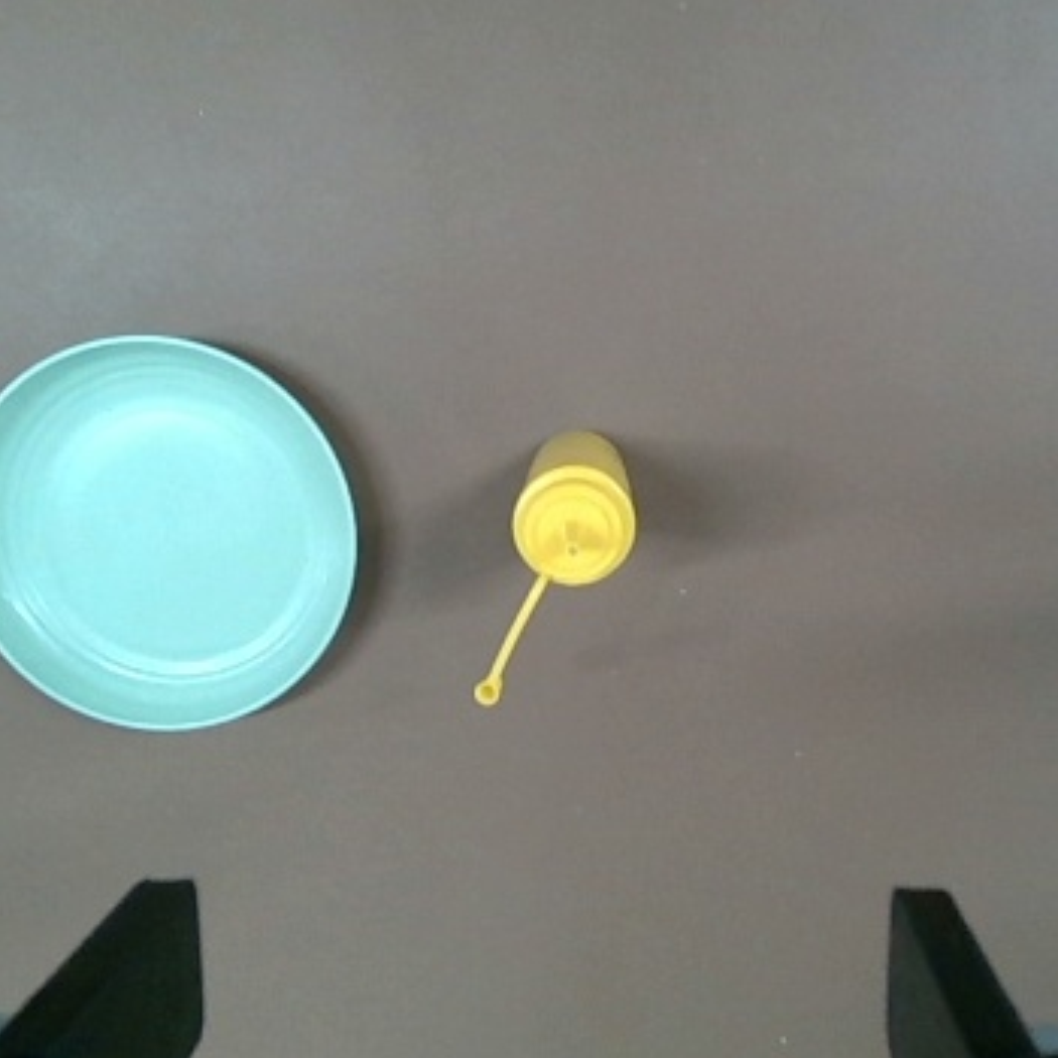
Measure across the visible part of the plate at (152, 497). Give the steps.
Actual size ≈ 19.8 cm
Edge pixels: (154, 337), (154, 730)
Size in pixels = 730 - 337 = 393 px
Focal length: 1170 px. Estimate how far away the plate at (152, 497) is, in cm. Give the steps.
Distance = focal length * actual size / size in pixels = 1170 * 19.8 / 393 = 58.9 cm
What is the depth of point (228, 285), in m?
0.58
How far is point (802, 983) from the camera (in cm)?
64.8
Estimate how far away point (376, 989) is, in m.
0.64
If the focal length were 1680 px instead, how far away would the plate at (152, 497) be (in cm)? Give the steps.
Distance = focal length * actual size / size in pixels = 1680 * 19.8 / 393 = 84.6 cm
